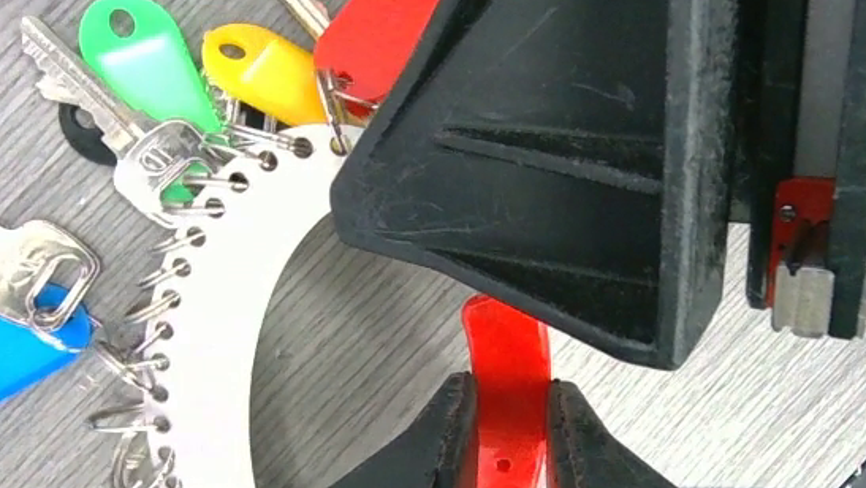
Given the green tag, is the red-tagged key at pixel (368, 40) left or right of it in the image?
Right
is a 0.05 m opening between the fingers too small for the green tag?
No
